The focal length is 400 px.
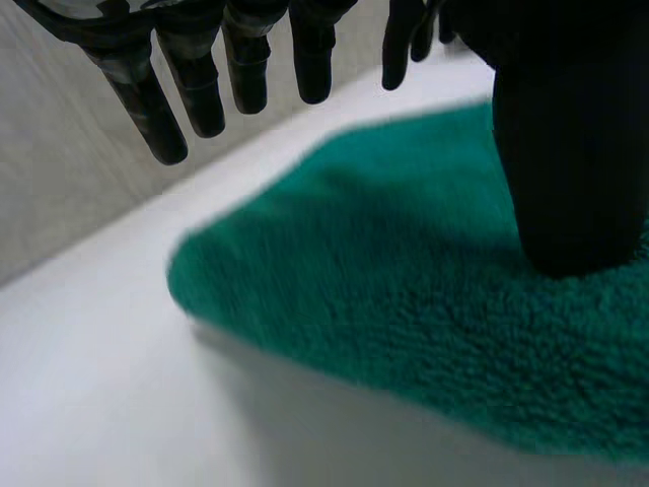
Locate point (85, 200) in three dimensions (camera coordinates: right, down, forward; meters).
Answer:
(-0.349, -0.068, 0.575)

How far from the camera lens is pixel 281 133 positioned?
659 mm

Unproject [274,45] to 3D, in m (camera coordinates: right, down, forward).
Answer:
(-0.089, -0.351, 0.688)

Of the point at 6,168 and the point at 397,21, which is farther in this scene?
the point at 6,168

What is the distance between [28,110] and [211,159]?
0.818 feet

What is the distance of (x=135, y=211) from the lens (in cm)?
60.3

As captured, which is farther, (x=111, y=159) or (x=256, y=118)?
(x=256, y=118)

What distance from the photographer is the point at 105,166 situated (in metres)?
0.58

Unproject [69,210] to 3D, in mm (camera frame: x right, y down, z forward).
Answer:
(-367, -52, 566)

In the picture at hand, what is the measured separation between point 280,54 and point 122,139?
1.005 feet

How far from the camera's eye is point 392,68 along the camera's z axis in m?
0.20

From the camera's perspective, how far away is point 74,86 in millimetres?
542

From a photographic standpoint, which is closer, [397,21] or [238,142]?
[397,21]

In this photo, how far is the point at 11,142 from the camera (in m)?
0.52

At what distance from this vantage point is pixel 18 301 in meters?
0.45

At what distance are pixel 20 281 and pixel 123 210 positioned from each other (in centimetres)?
16.1

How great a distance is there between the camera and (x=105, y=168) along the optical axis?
58.2cm

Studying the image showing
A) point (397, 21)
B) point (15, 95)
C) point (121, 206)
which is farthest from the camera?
point (121, 206)

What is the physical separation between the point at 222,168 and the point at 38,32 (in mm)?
284

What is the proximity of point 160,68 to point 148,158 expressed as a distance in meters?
0.14

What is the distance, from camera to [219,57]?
0.64 meters

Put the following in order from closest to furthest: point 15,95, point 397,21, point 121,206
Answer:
point 397,21 → point 15,95 → point 121,206

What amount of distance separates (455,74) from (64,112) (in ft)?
1.73
